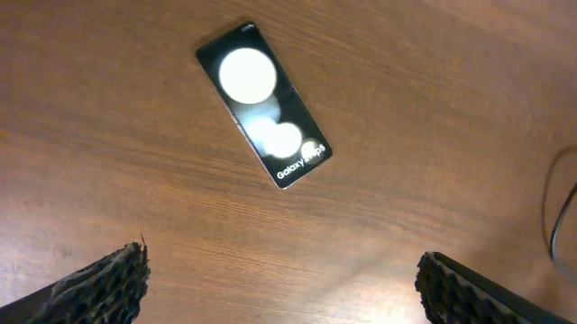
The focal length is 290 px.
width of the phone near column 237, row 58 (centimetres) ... 7.1
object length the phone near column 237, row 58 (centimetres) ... 16.6
